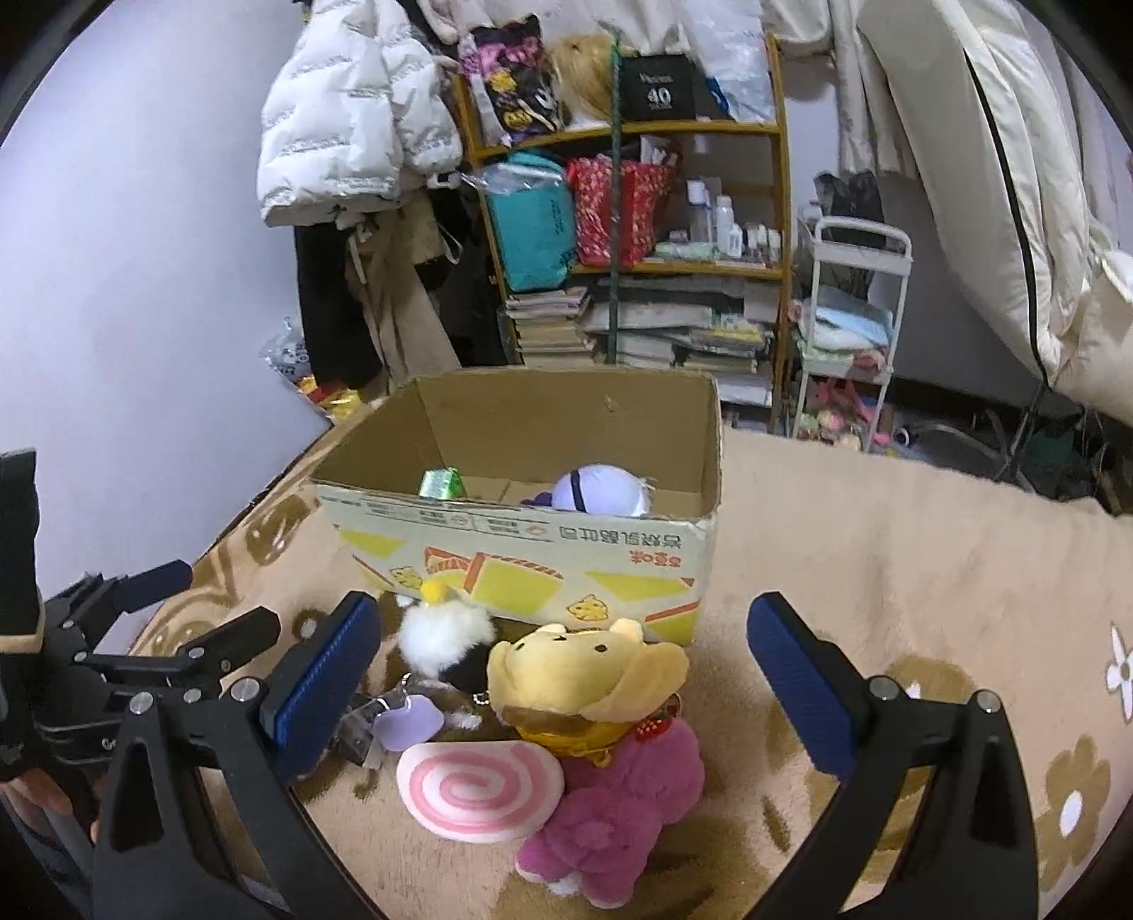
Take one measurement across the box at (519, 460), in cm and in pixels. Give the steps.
Physical size ~ 17.8 cm
Edges: (499, 615), (532, 369)
Apparent size = sqrt((532 - 499)**2 + (615 - 369)**2) = 248 px
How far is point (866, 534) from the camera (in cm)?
28.8
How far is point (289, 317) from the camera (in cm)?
102.2
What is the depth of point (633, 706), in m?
0.18
